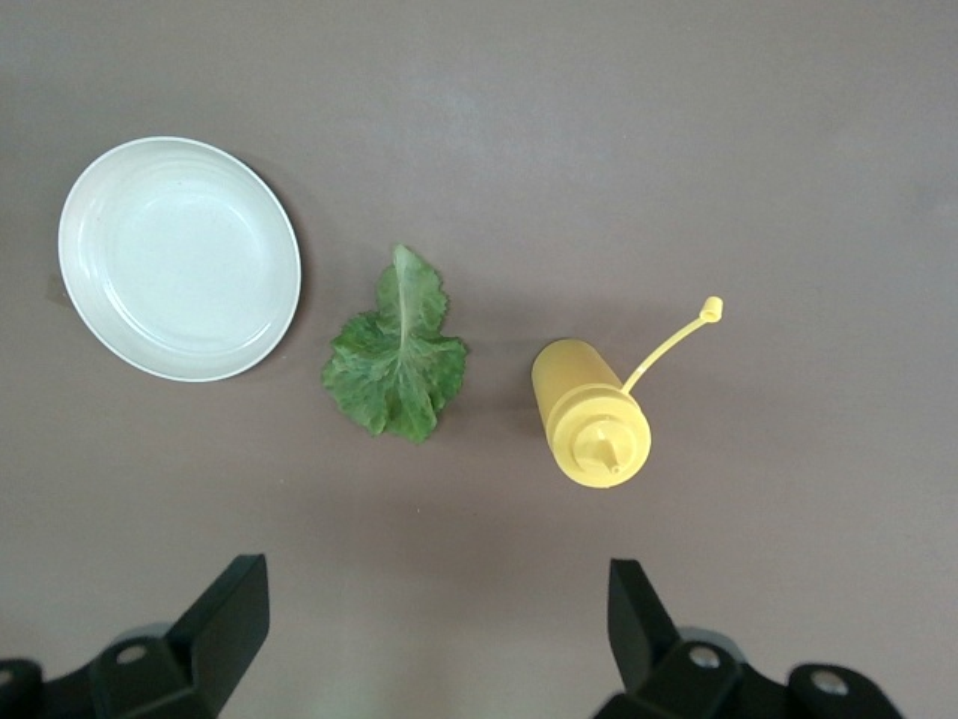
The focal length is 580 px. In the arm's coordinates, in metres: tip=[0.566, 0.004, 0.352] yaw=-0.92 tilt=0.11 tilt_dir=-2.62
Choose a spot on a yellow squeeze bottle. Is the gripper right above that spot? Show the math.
Yellow squeeze bottle: at (596, 426)
Spot straight below the gripper: (471, 339)
Error right in the picture ≈ 0.078 m
Error up in the picture ≈ -0.021 m
Picture right, in the arm's axes = (cos(yaw), sin(yaw)) = (cos(-0.92), sin(-0.92)) = (0.606, -0.796)
Picture up, in the arm's axes = (-sin(yaw), cos(yaw)) = (0.796, 0.606)
Move = error right · picture right + error up · picture up = 0.078 · (0.606, -0.796) + (-0.021) · (0.796, 0.606) = (0.031, -0.075) m
Target = tip + move = (0.566, 0.004) + (0.031, -0.075) = (0.597, -0.071) m
Distance to move = √(0.031² + (-0.075)²) = 0.081 m
Lined up (within 0.02 m)? 0.081 ≥ 0.02, so no
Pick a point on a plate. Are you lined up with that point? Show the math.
Plate: at (181, 253)
Spot straight below the gripper: (471, 339)
Error right in the picture ≈ -0.244 m
Error up in the picture ≈ 0.079 m
Picture right, in the arm's axes = (cos(yaw), sin(yaw)) = (cos(-0.92), sin(-0.92)) = (0.606, -0.796)
Picture up, in the arm's axes = (-sin(yaw), cos(yaw)) = (0.796, 0.606)
Move = error right · picture right + error up · picture up = -0.244 · (0.606, -0.796) + 0.079 · (0.796, 0.606) = (-0.085, 0.242) m
Target = tip + move = (0.566, 0.004) + (-0.085, 0.242) = (0.481, 0.246) m
Distance to move = √((-0.085)² + 0.242²) = 0.256 m
Lined up (within 0.02 m)? 0.256 ≥ 0.02, so no
